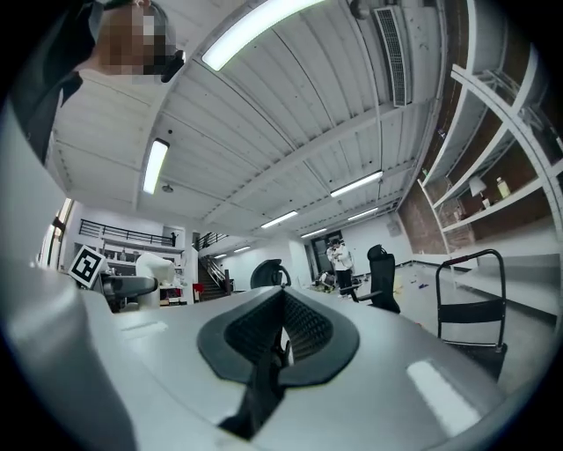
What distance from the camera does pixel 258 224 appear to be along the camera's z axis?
4.50 m

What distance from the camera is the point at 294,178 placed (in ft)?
8.71

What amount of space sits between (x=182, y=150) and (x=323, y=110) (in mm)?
2010

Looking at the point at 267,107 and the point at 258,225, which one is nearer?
the point at 267,107

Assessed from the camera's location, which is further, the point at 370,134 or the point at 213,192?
the point at 213,192

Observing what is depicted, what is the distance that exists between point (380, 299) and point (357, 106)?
232.4cm

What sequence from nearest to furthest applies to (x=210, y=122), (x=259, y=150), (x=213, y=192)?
(x=210, y=122) → (x=259, y=150) → (x=213, y=192)

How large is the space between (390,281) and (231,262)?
608.9cm

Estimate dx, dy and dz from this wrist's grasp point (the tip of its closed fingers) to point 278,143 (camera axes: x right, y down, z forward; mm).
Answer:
(-105, -1226, 1693)

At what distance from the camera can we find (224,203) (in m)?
2.92

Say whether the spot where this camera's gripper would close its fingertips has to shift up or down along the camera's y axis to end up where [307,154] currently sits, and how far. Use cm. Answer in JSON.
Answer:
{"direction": "up", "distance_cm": 108.4}

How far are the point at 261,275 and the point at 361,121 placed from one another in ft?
7.13

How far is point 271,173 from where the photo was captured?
7.244 ft

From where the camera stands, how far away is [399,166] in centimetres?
260.6

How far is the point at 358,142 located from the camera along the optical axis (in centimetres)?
194.3

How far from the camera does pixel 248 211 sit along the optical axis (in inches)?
140.13

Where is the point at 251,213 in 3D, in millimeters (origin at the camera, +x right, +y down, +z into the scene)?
(-985, -238, 3675)

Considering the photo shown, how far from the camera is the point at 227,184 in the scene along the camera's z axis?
94.75 inches

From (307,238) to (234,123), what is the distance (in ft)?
16.18

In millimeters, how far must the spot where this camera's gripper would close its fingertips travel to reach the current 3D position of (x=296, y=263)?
5116

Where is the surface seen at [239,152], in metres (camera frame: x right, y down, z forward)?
(-0.703, -1.051, 1.821)

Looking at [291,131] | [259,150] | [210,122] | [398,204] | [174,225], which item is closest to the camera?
[210,122]

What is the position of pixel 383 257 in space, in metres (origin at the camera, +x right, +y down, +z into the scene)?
(0.975, 0.355, 1.120)

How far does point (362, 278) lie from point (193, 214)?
21.053 ft

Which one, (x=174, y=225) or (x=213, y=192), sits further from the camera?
(x=174, y=225)

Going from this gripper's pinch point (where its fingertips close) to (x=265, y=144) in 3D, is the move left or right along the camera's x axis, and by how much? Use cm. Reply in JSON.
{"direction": "left", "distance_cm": 29.9}

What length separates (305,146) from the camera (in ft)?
6.17
